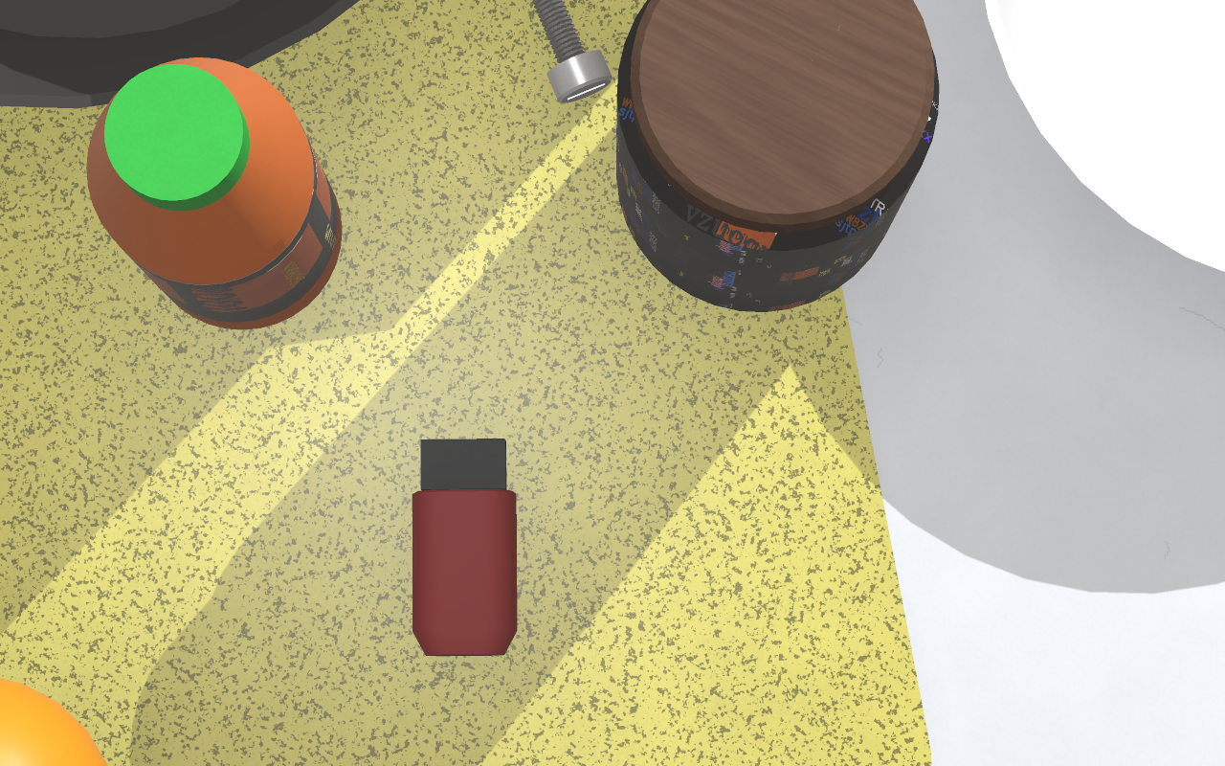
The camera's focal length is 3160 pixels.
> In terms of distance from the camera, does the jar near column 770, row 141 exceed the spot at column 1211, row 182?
no
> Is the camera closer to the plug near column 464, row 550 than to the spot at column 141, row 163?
no
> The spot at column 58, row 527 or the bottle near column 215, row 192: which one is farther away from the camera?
the spot at column 58, row 527
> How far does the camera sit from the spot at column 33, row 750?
approx. 73.7 cm
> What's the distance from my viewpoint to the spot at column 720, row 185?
approx. 68.7 cm
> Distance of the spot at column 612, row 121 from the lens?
approx. 81.4 cm
